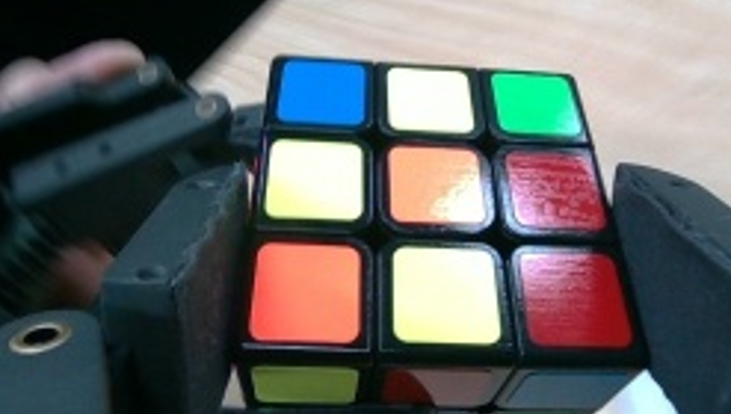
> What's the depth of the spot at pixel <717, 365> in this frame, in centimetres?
7.0 cm.
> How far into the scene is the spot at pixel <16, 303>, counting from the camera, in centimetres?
It's 13.5 cm away.
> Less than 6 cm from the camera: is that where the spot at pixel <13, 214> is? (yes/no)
no
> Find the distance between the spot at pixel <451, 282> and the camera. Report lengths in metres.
The spot at pixel <451, 282> sits about 0.086 m away.
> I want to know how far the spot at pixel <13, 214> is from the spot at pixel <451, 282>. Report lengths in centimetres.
About 10.0 cm, straight-line.
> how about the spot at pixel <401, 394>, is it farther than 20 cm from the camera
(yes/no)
no
